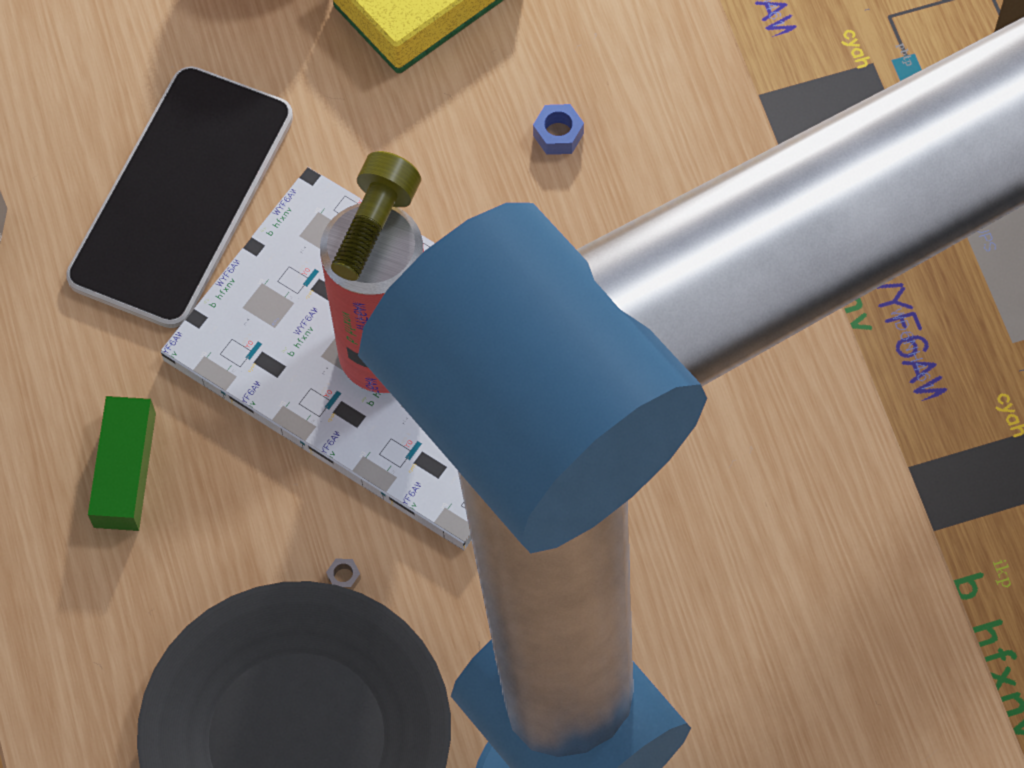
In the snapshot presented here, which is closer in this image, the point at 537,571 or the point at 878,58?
the point at 537,571

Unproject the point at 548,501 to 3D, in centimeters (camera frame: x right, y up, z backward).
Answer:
(1.1, -3.6, -79.3)

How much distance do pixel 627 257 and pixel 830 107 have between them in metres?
1.446

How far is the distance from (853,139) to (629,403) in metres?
0.144

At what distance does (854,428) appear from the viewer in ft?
4.742

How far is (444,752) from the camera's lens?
135.4 centimetres

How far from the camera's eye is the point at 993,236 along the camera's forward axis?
2.185 meters

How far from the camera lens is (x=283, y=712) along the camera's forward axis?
1380 millimetres

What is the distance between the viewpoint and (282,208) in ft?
4.897

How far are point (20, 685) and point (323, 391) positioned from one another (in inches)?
9.01

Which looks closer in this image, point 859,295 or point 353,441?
point 859,295

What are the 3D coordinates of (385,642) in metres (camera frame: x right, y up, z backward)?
(-0.067, -0.137, -1.384)

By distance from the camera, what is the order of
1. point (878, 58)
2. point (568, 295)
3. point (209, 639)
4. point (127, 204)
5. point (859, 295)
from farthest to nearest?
point (878, 58)
point (127, 204)
point (209, 639)
point (859, 295)
point (568, 295)

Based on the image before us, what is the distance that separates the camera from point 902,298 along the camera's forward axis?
216.3 cm

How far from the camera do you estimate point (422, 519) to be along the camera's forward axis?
141.8 centimetres

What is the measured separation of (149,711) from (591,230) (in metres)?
0.374

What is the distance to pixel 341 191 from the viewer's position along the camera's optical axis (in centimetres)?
149.7
